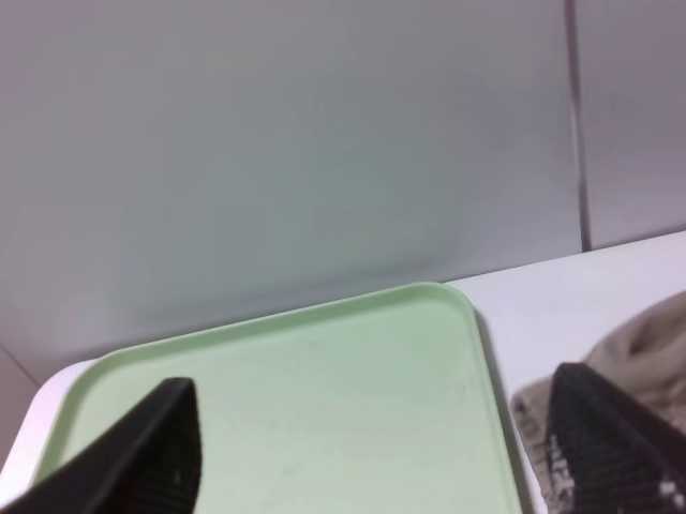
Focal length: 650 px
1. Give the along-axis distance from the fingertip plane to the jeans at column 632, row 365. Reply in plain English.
18.3 cm forward.
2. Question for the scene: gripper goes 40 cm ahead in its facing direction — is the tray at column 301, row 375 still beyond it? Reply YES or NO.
NO.
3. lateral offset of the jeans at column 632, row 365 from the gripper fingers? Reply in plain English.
Close to 14.2 cm to the right.
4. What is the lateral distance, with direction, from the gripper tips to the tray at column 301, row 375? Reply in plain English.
3.0 cm to the left, more or less.
